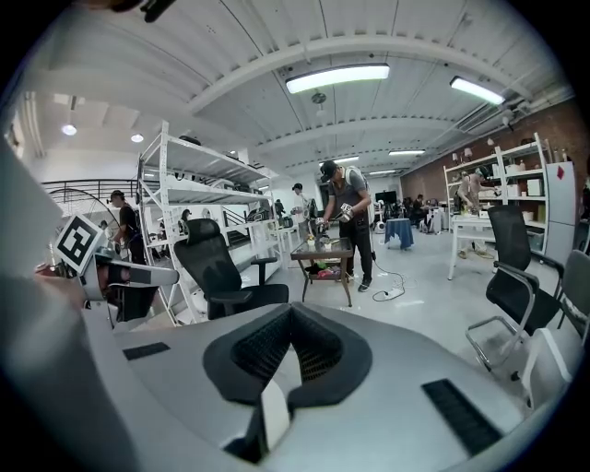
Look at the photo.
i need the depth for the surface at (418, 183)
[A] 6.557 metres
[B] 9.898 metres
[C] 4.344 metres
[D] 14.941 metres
C
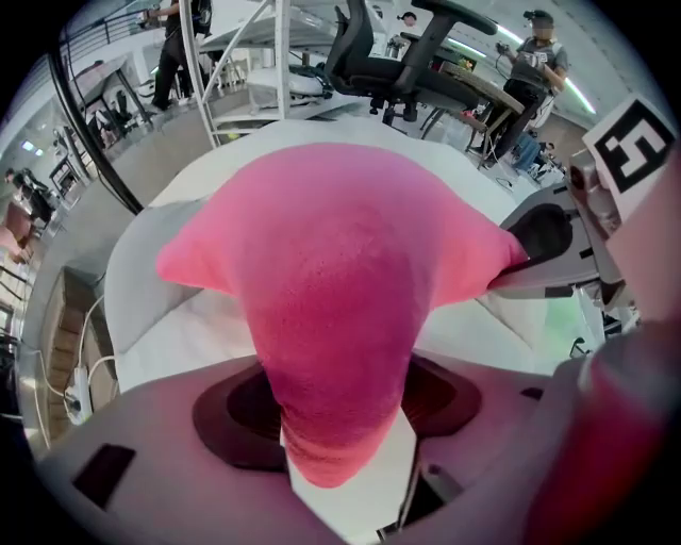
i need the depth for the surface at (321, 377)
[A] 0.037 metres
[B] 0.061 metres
B
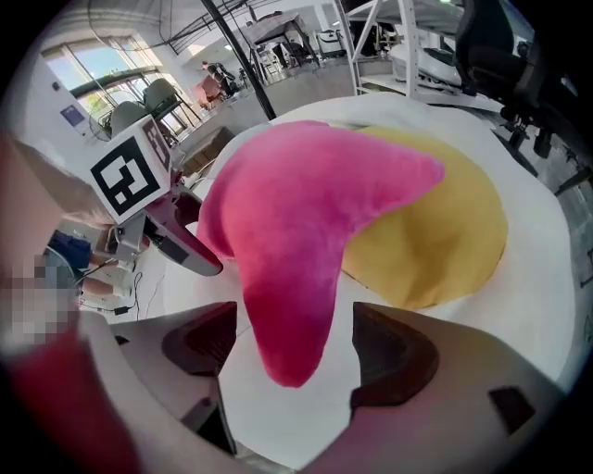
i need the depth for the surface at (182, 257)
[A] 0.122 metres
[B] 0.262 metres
A
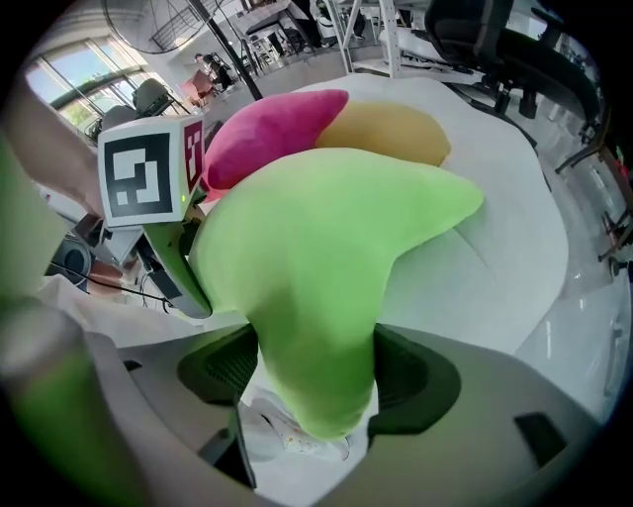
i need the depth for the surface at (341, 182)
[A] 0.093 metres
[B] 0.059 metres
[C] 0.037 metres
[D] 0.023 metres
A
